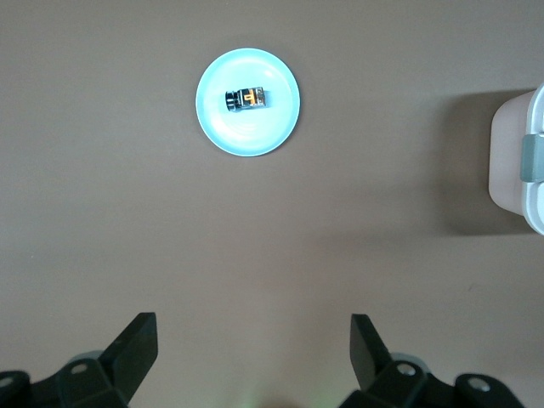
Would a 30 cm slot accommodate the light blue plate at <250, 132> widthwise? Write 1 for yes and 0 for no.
1
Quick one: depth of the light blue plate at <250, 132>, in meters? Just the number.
0.603
